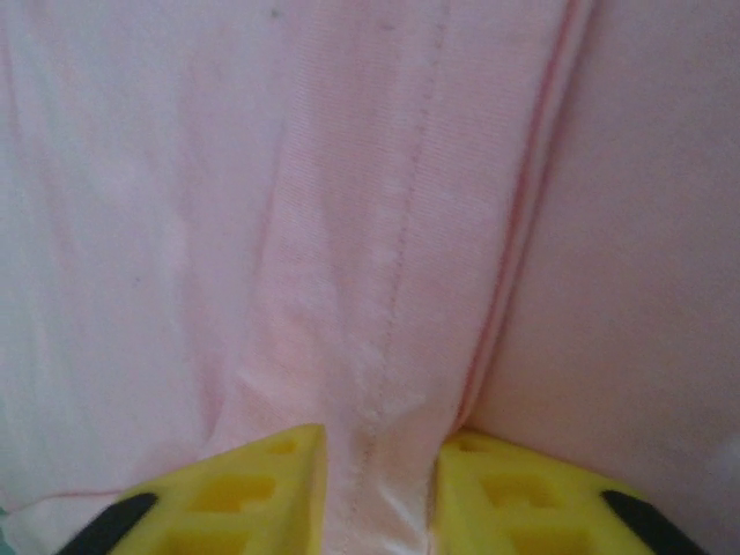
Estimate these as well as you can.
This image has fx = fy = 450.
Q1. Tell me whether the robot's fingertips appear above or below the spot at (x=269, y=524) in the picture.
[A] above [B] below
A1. A

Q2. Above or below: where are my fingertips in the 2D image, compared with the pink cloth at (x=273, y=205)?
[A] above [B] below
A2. B

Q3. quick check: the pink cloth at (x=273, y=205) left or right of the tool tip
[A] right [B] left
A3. B

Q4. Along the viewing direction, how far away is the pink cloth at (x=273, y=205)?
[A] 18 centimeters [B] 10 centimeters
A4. B

